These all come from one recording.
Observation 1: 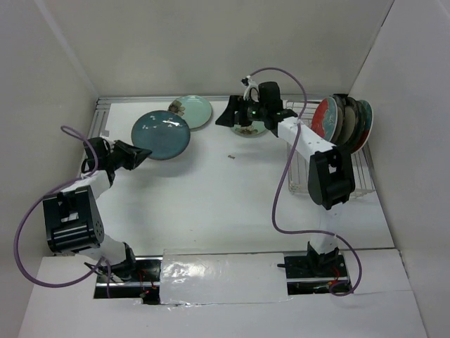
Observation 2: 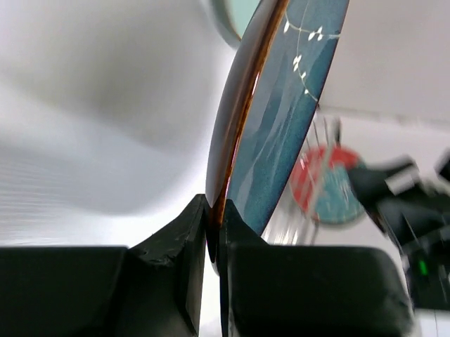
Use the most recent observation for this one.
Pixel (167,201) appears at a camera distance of 306 mm.
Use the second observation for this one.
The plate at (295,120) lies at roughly 240 mm from the camera.
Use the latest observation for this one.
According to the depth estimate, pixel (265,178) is 223 mm from the camera.
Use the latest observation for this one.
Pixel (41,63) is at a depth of 159 mm.
